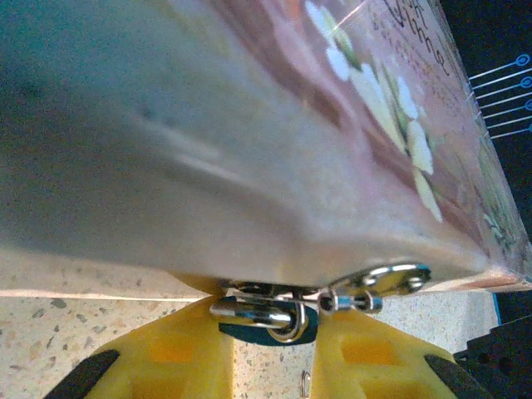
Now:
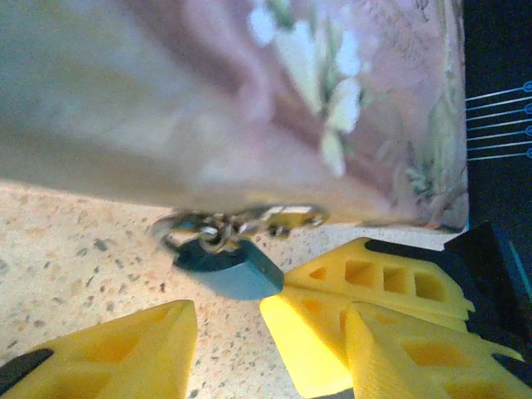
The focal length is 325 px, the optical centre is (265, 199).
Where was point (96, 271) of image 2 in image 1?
[56, 329]
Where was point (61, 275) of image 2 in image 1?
[18, 340]
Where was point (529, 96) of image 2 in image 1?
[523, 70]
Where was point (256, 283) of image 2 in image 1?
moved
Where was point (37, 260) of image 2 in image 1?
out of view
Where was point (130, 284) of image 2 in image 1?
[97, 337]
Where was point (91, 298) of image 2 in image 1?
[54, 358]
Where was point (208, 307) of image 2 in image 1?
hidden
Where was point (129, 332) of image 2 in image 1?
on the gripper
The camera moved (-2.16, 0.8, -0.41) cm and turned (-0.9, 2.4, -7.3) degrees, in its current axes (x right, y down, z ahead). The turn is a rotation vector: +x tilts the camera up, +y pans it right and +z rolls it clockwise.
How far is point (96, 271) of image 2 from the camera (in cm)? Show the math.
Same point in image 1: (56, 329)
Lens distortion: small
With the camera's turn undone = (56, 329) rotated by (0.9, -2.4, 7.3) degrees = (22, 298)
Parallax in x = 22 - 96 = -74 px
Pixels from centre = 22 - 265 = -243 px
Depth = (focal length * move right - pixels from centre * move ahead) / parallax = (325 * (-2.16) - (-243) * (-0.41)) / (-74) = (-702 - 99.63) / (-74) = -801.63 / (-74) = 10.8 cm
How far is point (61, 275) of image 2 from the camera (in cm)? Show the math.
Same point in image 1: (18, 340)
Lens distortion: small
With the camera's turn undone = (18, 340) rotated by (0.9, -2.4, 7.3) degrees = (-19, 305)
Parallax in x = -19 - 61 = -80 px
Pixels from centre = -19 - 265 = -284 px
Depth = (focal length * move right - pixels from centre * move ahead) / parallax = (325 * (-2.16) - (-284) * (-0.41)) / (-80) = (-702 - 116.44) / (-80) = -818.44 / (-80) = 10.2 cm
